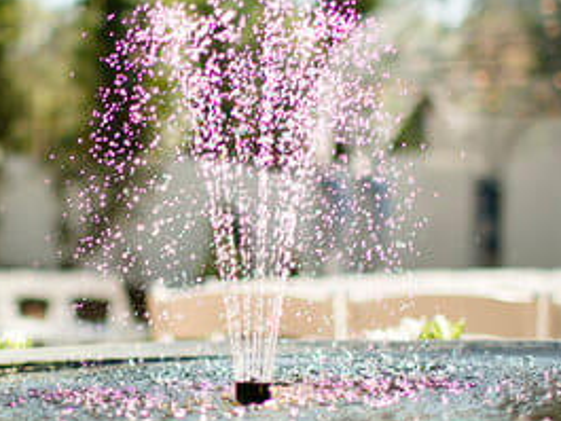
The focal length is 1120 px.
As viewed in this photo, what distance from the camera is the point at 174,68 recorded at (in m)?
12.3

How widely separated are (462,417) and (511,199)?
14.9 m

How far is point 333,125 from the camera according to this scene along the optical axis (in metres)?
14.7

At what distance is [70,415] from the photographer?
302cm

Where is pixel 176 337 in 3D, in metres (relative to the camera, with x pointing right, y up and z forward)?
(-0.54, -0.67, 5.88)

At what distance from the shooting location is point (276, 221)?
1772 centimetres

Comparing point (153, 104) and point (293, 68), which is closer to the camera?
point (293, 68)

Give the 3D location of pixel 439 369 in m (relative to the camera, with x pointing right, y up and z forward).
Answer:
(0.55, -0.56, 4.05)

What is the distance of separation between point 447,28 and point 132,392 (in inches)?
412

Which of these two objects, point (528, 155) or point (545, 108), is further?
point (528, 155)

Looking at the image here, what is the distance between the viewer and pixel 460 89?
12.7 meters

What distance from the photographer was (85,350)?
4.10 m

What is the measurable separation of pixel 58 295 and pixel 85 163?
9.63m

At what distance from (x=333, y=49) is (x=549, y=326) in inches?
150

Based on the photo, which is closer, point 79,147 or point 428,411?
point 428,411

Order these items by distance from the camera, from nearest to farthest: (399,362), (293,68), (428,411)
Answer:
(428,411), (399,362), (293,68)

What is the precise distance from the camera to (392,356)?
4302 millimetres

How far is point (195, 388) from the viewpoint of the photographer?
3.64m

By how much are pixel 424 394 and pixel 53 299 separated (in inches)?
240

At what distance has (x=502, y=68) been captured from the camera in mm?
12596

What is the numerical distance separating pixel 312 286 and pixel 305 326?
2.23 feet

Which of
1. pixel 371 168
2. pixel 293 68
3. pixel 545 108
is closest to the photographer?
pixel 293 68

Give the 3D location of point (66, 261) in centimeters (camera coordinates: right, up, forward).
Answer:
(-354, -84, 1837)
